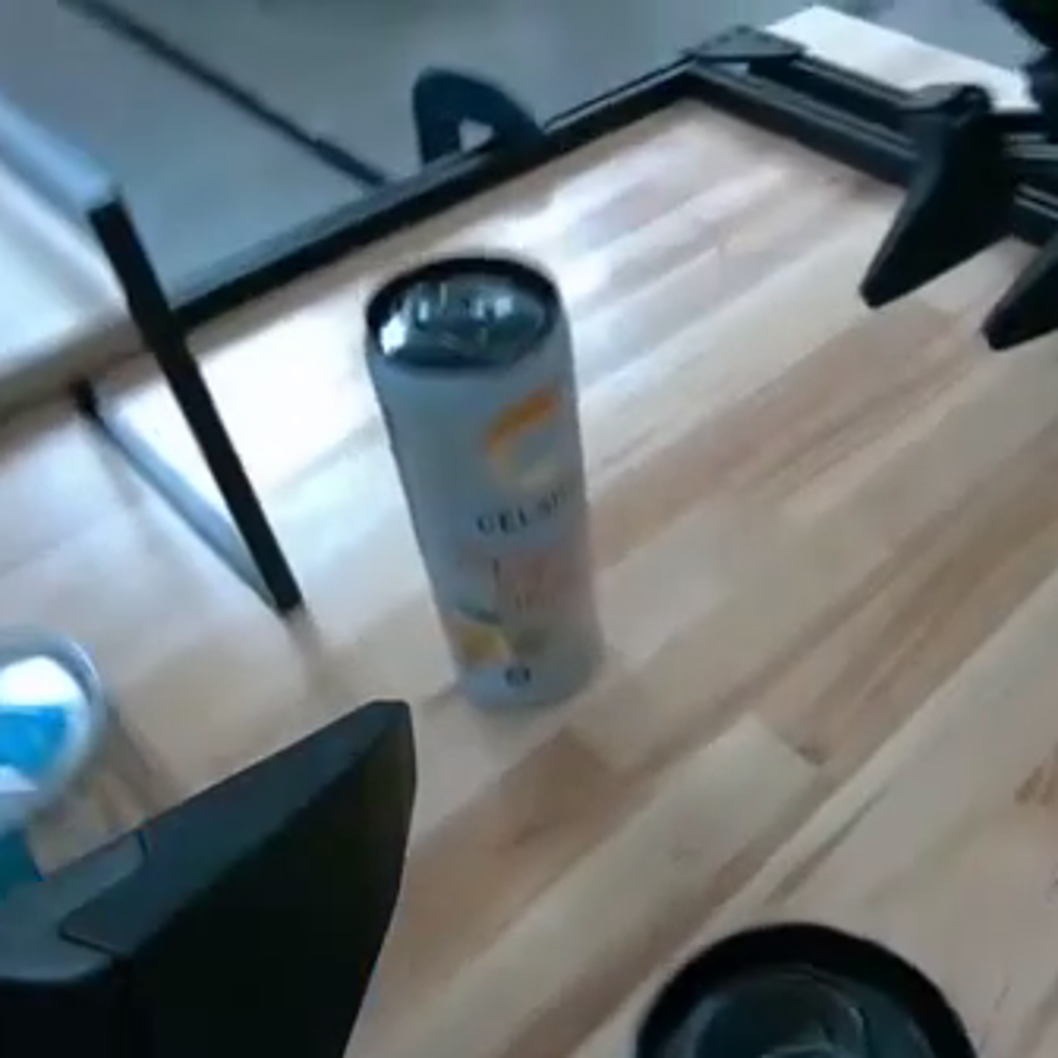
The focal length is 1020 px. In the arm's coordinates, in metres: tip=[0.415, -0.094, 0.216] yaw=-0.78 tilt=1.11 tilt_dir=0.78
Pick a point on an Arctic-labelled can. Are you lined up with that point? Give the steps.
Arctic-labelled can: at (467, 329)
Going straight down, the gripper lands at: (730, 994)
Offset right in the image ≈ -0.064 m
Offset up in the image ≈ 0.176 m
Image right, in the arm's axes = (cos(yaw), sin(yaw)) = (cos(-0.78), sin(-0.78)) = (0.711, -0.703)
Image up, in the arm's axes = (-sin(yaw), cos(yaw)) = (0.703, 0.711)
Move = offset right × image right + offset up × image up = -0.064 × (0.711, -0.703) + 0.176 × (0.703, 0.711) = (0.078, 0.170) m
Target = tip + move = (0.415, -0.094) + (0.078, 0.170) = (0.493, 0.076) m
Distance to move = √(0.078² + 0.170²) = 0.187 m
Lined up (within 0.02 m)? 0.187 ≥ 0.02, so no
